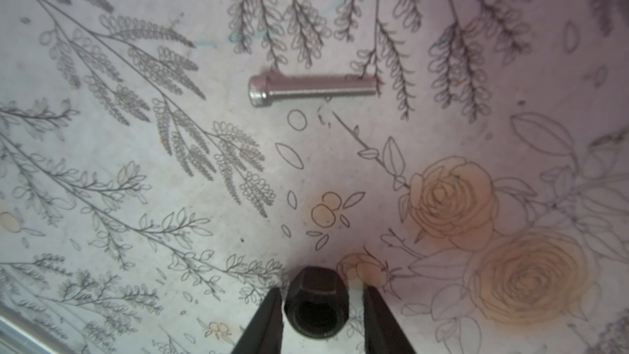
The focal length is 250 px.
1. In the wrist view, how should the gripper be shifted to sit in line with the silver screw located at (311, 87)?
left by 0.4 centimeters, up by 7.3 centimeters
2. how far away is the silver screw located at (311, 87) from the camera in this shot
7.4 centimeters
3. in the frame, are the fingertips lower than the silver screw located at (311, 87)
yes
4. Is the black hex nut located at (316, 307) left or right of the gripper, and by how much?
left by 0.3 centimeters
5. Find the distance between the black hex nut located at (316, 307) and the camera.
8.9 centimeters
